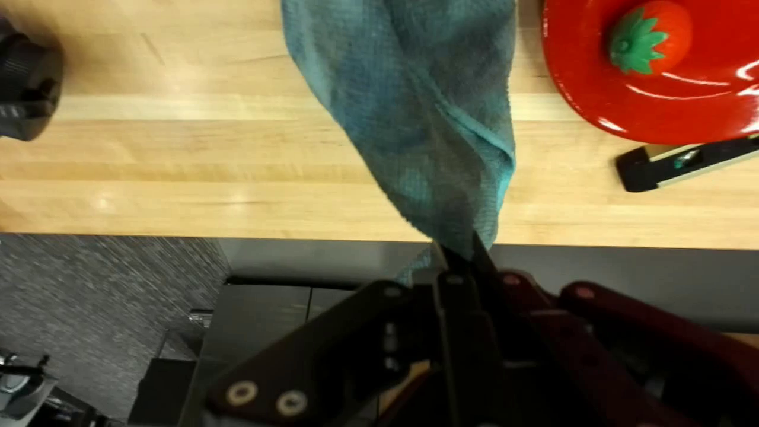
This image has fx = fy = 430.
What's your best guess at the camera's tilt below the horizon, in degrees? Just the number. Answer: 40
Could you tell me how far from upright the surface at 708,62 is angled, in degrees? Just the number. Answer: 78
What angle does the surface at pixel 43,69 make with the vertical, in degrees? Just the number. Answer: 6
